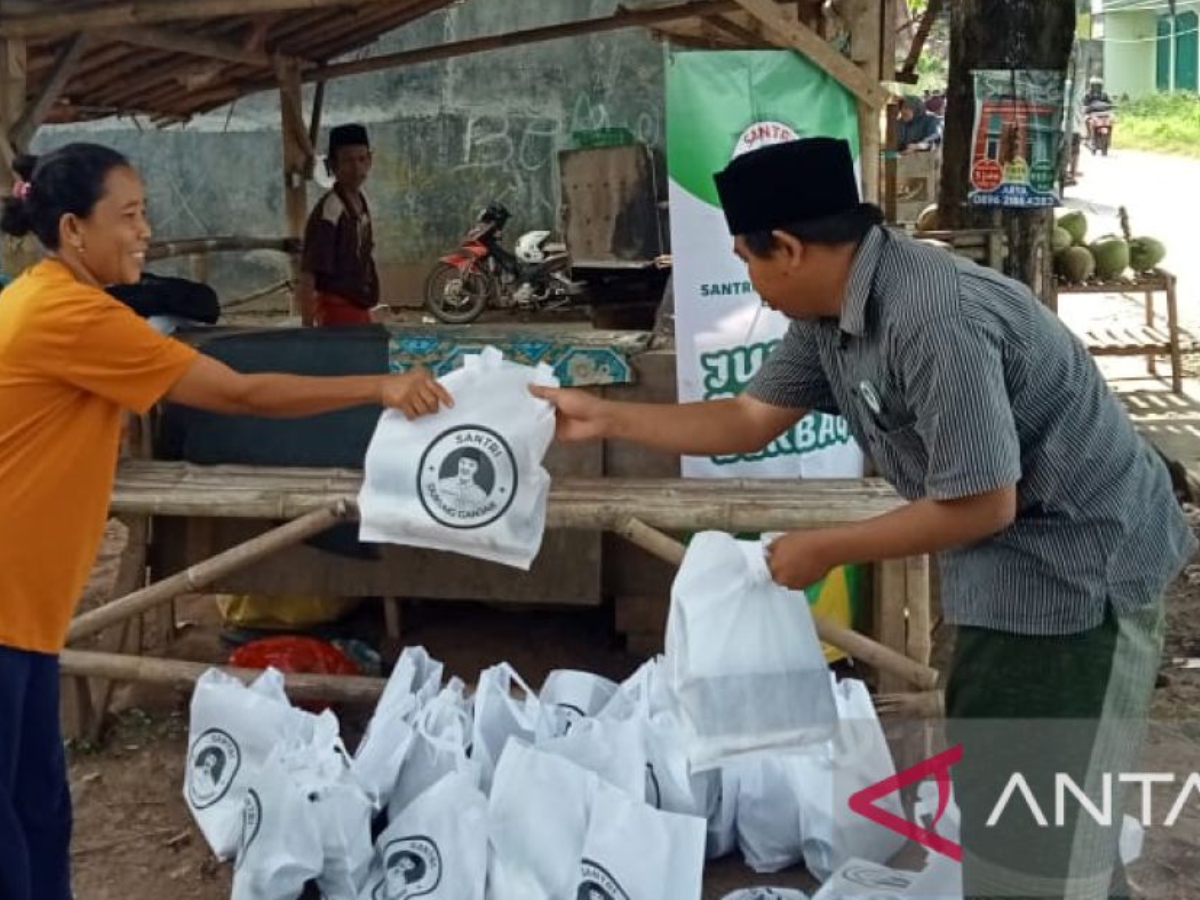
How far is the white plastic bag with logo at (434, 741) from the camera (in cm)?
330.7
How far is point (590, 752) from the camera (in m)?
3.24
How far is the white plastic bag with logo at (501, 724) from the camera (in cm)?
340.8
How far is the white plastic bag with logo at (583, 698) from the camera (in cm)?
355.7
